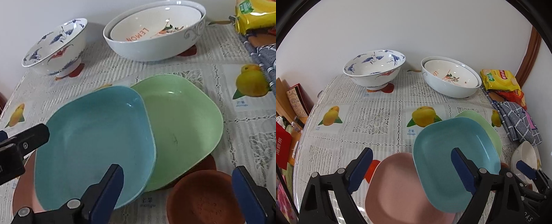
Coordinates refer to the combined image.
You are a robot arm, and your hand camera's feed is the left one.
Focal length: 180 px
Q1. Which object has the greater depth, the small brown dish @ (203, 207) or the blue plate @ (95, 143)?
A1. The blue plate, by depth.

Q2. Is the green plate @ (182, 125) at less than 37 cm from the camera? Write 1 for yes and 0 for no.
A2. 1

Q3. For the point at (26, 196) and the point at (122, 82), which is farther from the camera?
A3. the point at (122, 82)

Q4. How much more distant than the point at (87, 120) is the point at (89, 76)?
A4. About 13.7 cm further away.

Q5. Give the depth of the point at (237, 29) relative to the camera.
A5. The camera is 32.0 cm from the point at (237, 29).

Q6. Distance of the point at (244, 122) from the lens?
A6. 20.3 cm or so.

